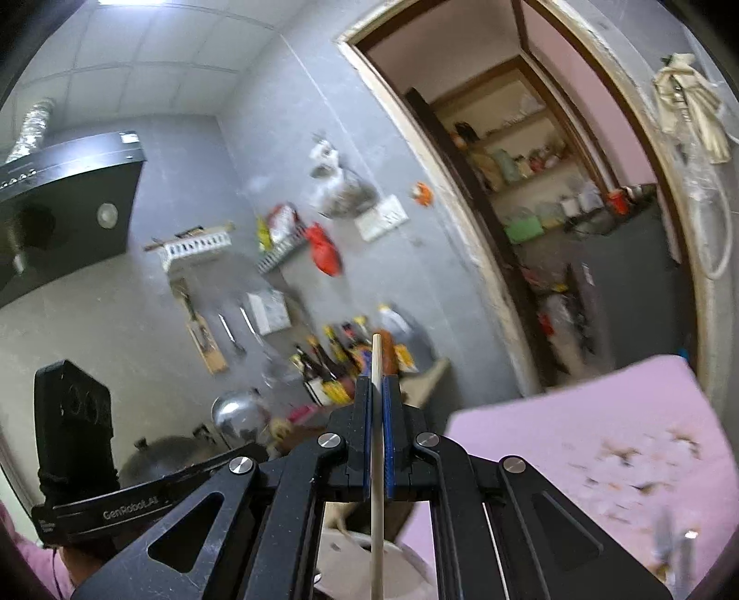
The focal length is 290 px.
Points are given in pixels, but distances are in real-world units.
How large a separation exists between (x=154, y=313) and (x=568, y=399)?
1.115 metres

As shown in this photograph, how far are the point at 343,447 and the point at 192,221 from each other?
3.825 feet

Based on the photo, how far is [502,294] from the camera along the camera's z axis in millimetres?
785

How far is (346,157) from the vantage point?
86.0 cm

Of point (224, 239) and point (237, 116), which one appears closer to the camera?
point (224, 239)

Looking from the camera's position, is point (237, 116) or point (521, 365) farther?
point (237, 116)

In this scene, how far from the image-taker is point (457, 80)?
4.884 feet

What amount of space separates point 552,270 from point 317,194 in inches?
64.73

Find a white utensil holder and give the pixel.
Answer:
[351,559]

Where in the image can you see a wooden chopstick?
(377, 443)

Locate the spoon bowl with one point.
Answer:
(238,413)

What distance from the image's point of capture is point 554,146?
1.433 metres

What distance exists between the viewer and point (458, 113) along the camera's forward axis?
5.598 feet

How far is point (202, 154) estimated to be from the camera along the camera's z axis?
39.93 inches

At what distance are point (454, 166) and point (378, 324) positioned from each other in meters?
1.073

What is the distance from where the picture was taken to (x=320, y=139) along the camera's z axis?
882mm

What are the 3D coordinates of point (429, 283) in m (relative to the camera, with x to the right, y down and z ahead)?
(0.181, -0.086, 0.874)

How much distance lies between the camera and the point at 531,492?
53 millimetres

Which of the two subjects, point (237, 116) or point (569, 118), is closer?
point (237, 116)

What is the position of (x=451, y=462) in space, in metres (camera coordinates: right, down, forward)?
(0.022, 0.041, 0.068)
